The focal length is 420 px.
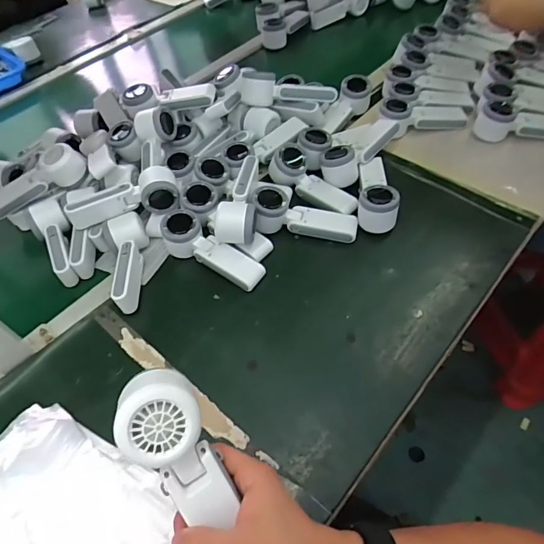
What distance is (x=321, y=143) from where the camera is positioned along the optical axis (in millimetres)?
702

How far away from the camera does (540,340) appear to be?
961mm

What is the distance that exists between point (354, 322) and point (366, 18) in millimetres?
949

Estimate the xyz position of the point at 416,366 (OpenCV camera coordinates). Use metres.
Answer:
(0.176, 0.115, 0.507)

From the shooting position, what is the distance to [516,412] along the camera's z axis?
1.148 meters

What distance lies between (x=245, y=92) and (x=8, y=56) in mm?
767

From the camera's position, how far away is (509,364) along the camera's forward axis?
1.086m

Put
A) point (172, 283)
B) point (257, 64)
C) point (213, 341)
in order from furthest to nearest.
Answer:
point (257, 64)
point (172, 283)
point (213, 341)

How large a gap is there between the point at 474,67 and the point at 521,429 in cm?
91.8

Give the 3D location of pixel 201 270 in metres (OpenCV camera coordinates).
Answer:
(-0.106, -0.002, 0.621)

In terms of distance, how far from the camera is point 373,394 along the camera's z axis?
1.612 feet

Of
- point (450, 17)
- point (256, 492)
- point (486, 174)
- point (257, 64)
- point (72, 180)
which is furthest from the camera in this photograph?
point (257, 64)

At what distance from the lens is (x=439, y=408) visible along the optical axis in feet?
3.866

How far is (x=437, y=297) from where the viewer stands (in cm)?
55.1

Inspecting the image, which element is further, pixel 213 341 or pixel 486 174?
pixel 486 174

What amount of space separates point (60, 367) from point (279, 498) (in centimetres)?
36.3

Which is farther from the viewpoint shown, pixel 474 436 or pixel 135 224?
pixel 474 436

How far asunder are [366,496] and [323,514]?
721 mm

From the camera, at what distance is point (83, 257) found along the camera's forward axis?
61.7 cm

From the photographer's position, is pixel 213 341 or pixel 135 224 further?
pixel 135 224

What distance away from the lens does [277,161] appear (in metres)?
0.674

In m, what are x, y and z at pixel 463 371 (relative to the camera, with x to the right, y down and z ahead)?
(0.557, 0.290, 1.212)

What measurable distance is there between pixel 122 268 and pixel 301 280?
0.253 m
